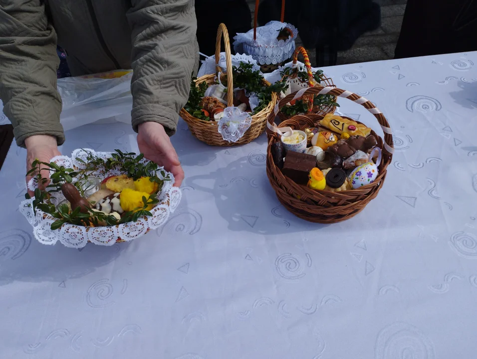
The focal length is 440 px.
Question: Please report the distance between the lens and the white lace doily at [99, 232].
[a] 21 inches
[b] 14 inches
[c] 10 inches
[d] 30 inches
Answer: [d]

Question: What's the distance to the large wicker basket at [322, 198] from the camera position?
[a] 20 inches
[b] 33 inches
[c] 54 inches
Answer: [b]

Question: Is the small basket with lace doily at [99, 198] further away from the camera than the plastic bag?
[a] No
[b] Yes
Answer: [a]

